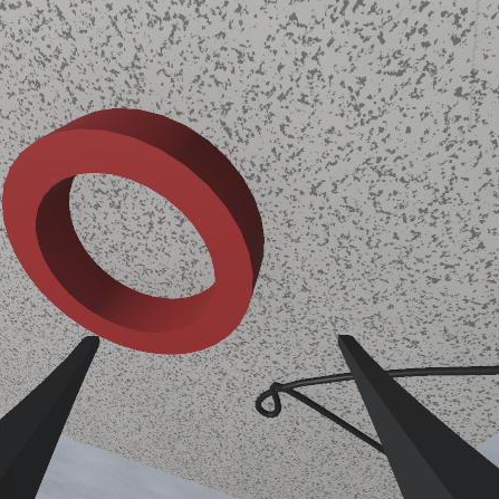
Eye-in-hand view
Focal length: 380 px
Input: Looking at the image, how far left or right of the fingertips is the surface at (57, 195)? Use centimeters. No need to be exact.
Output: left by 7 centimeters
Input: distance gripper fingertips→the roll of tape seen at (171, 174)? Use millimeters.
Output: 76 millimeters
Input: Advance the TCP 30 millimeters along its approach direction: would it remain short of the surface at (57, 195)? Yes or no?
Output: no
